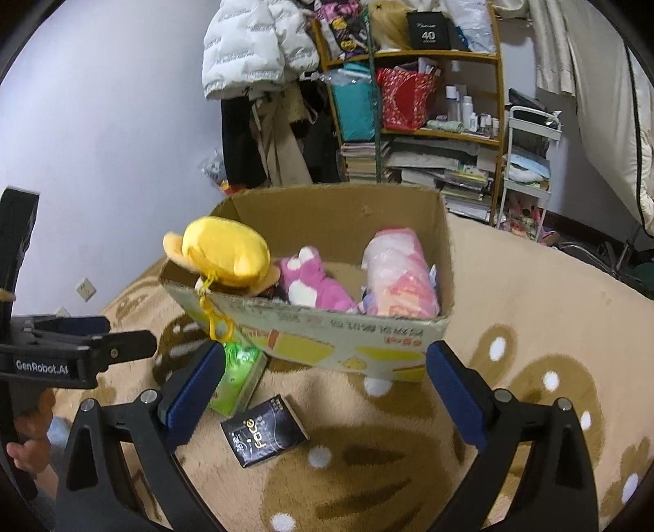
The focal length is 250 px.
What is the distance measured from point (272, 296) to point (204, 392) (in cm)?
16.8

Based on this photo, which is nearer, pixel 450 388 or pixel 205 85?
pixel 450 388

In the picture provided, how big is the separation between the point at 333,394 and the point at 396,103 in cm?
95.0

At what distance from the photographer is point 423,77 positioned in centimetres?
64.2

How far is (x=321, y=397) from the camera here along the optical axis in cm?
21.0

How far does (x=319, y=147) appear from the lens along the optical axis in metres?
1.100

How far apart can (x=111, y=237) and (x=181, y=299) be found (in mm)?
1086

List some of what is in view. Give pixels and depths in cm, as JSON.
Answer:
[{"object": "cardboard box", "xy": [339, 339], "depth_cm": 17.0}, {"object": "pink plush", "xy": [314, 282], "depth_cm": 24.5}, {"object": "cluttered shelf", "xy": [416, 102], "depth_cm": 72.1}, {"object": "white trolley", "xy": [527, 163], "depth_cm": 61.8}, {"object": "yellow plush", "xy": [225, 254], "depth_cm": 20.0}, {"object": "black pack", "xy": [263, 429], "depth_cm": 17.3}]

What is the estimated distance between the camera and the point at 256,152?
1.009 metres

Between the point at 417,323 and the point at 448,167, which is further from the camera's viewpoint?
the point at 448,167

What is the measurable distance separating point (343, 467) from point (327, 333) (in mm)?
117

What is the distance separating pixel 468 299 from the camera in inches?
9.90

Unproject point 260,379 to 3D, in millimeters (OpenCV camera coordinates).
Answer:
(-66, 108, 233)

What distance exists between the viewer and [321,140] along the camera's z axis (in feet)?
3.552

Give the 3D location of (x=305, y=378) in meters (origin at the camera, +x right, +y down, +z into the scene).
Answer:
(-0.019, 0.101, 0.224)

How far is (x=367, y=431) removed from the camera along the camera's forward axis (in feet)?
0.589

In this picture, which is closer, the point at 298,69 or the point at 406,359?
the point at 406,359

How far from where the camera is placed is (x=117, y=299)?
40.0 cm
